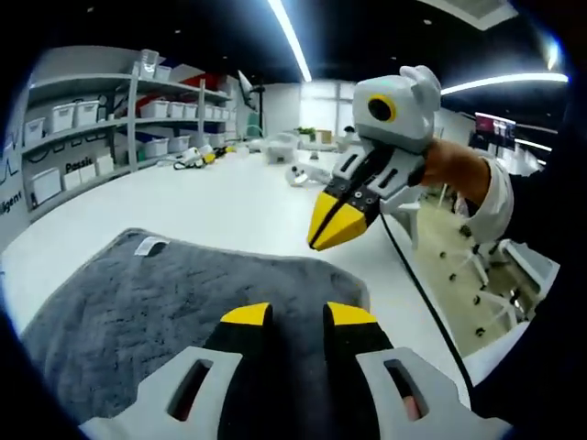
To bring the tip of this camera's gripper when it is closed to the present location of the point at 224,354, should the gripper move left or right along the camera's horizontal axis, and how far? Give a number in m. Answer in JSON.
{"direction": "left", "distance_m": 0.027}

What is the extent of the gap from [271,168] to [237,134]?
4.631 metres

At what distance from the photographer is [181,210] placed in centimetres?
32.0

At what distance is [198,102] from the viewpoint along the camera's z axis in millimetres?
2682

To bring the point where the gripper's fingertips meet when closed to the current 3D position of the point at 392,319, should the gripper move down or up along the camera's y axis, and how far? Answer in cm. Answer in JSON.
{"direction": "down", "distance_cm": 2.9}

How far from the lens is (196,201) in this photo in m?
0.365

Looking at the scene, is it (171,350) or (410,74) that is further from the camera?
(410,74)

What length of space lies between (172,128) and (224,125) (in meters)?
1.490

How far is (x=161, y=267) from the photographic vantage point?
17.0 centimetres

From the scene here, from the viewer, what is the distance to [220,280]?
16.6 cm

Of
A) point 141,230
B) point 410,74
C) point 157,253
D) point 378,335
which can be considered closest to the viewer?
point 378,335

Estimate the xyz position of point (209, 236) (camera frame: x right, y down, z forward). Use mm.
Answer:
(-114, 21, 238)

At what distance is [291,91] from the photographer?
4889mm

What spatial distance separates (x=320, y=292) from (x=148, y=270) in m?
0.180

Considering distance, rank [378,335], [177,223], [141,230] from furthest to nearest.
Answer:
[177,223] > [141,230] > [378,335]

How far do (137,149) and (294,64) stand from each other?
12.804 feet

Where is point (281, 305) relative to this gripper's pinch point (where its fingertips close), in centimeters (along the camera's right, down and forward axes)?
(-1.0, 1.7, 2.1)

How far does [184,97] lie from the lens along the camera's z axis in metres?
2.574

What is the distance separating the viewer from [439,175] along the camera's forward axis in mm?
184

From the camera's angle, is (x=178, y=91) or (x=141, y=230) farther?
(x=178, y=91)

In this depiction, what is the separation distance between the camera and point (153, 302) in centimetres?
12.5

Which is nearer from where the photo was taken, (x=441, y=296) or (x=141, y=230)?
(x=141, y=230)

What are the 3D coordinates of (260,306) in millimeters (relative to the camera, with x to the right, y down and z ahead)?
(-21, 50, 104)

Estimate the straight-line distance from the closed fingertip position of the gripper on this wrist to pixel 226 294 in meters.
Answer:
0.065

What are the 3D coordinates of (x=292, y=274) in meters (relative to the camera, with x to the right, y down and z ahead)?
(-0.004, 0.051, 0.181)

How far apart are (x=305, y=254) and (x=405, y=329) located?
0.131 meters

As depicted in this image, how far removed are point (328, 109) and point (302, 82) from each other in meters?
1.164
